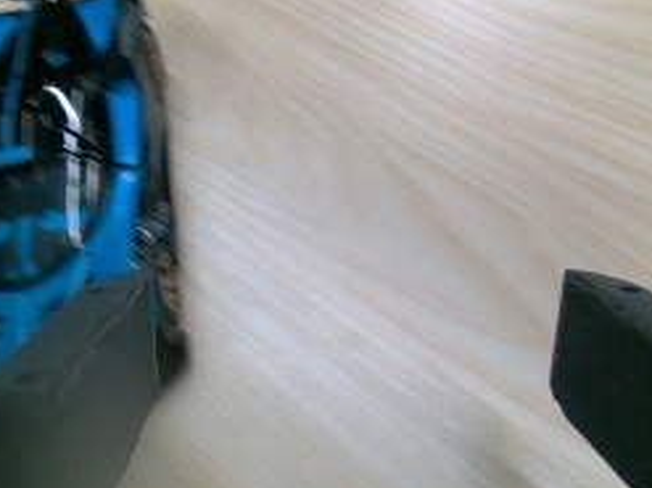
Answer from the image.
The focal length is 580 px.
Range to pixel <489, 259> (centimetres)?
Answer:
15.3 cm
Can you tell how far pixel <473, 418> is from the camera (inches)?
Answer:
5.1 in
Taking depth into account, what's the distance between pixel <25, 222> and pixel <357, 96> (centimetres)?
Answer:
10.8 cm
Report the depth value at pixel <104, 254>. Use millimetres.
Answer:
133 mm
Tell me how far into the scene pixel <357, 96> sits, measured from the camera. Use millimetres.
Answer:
190 mm
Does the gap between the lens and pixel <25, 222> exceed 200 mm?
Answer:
No
